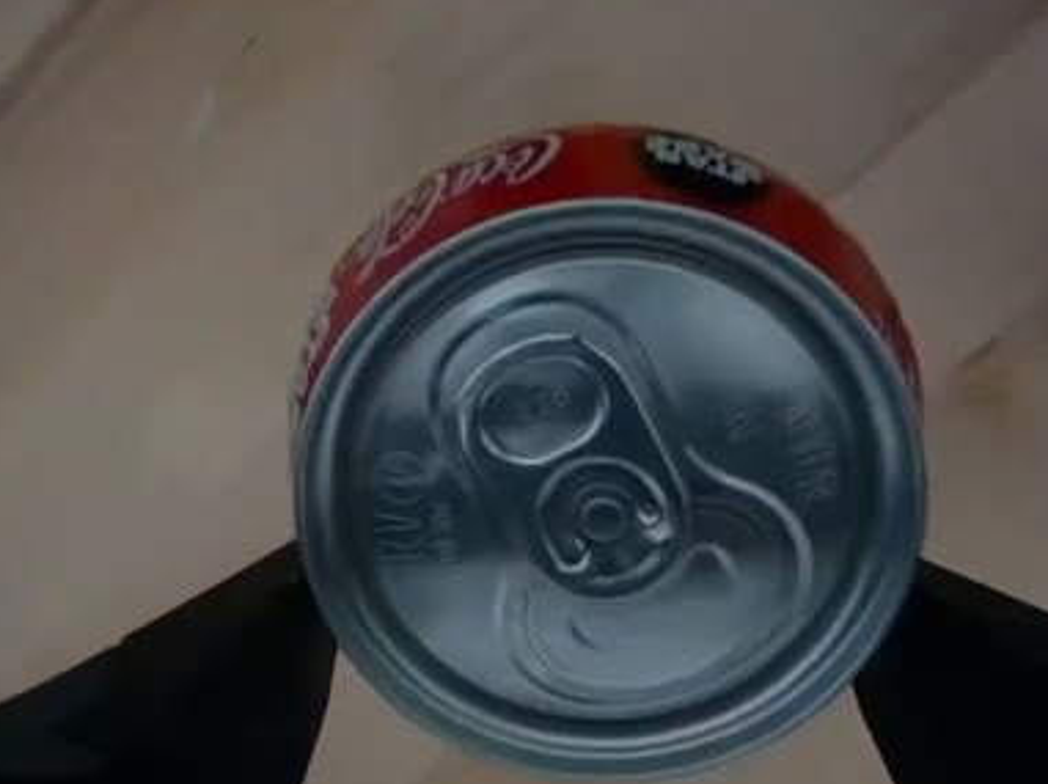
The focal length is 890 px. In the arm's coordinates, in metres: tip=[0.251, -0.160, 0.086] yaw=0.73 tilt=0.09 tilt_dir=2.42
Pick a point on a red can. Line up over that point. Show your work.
Red can: at (609, 452)
Spot straight below the gripper: (594, 580)
Error right in the image ≈ -0.001 m
Error up in the image ≈ 0.025 m
Image right, in the arm's axes = (cos(yaw), sin(yaw)) = (cos(0.73), sin(0.73)) = (0.745, 0.667)
Image up, in the arm's axes = (-sin(yaw), cos(yaw)) = (-0.667, 0.745)
Move = error right · image right + error up · image up = -0.001 · (0.745, 0.667) + 0.025 · (-0.667, 0.745) = (-0.017, 0.018) m
Goal = tip + move = (0.251, -0.160) + (-0.017, 0.018) = (0.234, -0.142) m
Distance to move = √((-0.017)² + 0.018²) = 0.025 m
Lined up to begin with (within 0.02 m)? 0.025 ≥ 0.02, so no
